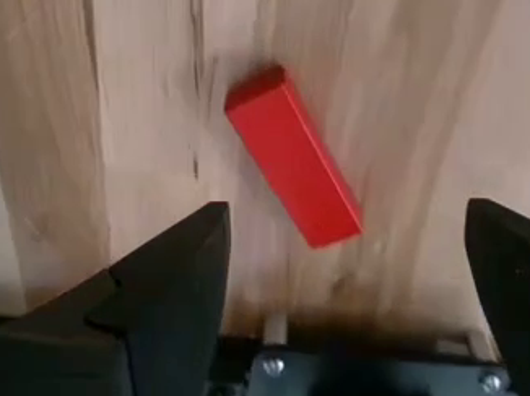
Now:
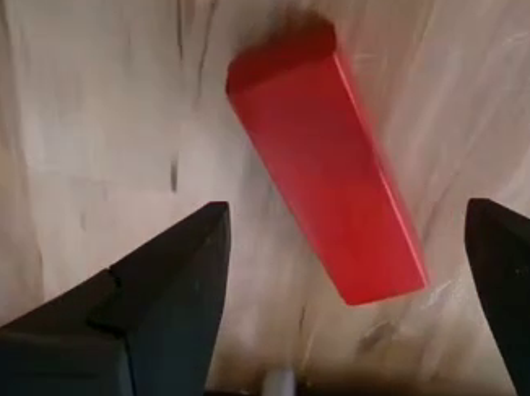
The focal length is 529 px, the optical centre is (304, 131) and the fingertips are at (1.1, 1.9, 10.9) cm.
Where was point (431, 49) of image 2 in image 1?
[344, 81]
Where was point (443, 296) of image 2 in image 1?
[383, 246]
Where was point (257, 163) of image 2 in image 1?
[247, 156]
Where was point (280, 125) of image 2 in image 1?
[257, 129]
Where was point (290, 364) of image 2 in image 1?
[283, 308]
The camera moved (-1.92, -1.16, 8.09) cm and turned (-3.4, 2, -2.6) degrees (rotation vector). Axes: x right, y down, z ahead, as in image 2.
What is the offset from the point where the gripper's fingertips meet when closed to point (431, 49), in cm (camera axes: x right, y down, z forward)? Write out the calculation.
Same point in image 1: (344, 81)
Lens distortion: small
Corrected for the turn = (344, 81) rotated by (3.4, -2, 2.6) degrees = (329, 51)
Parallax in x = 329 − 431 = -102 px
Pixels from centre = 329 − 304 = 25 px
Depth = (focal length × move right − pixels from centre × move ahead) ÷ parallax = (529 × (-1.92) − 25 × 8.09) ÷ (-102) = (-1015.68 − 202.25) ÷ (-102) = -1217.93 ÷ (-102) = 11.9 cm
Right of the camera = (x − centre x) × depth ÷ focal length = (431 − 304) × 11.9 ÷ 529 = 2.9 cm
Down from the camera = (y − centre y) × depth ÷ focal length = (49 − 131) × 11.9 ÷ 529 = -1.8 cm
From the fingertips = (right, down, depth) − fingertips = (2.9, -1.8, 11.9) − (1.1, 1.9, 10.9) = (1.8, -3.7, 1.0) cm
Would closing now pinch that exact spot? no
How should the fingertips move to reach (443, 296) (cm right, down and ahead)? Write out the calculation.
Same point in image 1: (383, 246)
Lens distortion: small
Corrected for the turn = (383, 246) rotated by (3.4, -2, 2.6) degrees = (359, 216)
Parallax in x = 359 − 443 = -84 px
Pixels from centre = 359 − 304 = 55 px
Depth = (focal length × move right − pixels from centre × move ahead) ÷ parallax = (529 × (-1.92) − 55 × 8.09) ÷ (-84) = (-1015.68 − 444.95) ÷ (-84) = -1460.63 ÷ (-84) = 17.4 cm
Right of the camera = (x − centre x) × depth ÷ focal length = (443 − 304) × 17.4 ÷ 529 = 4.6 cm
Down from the camera = (y − centre y) × depth ÷ focal length = (296 − 131) × 17.4 ÷ 529 = 5.4 cm
From the fingertips = (right, down, depth) − fingertips = (4.6, 5.4, 17.4) − (1.1, 1.9, 10.9) = (3.5, 3.5, 6.5) cm
Would closing now pinch that exact spot? no
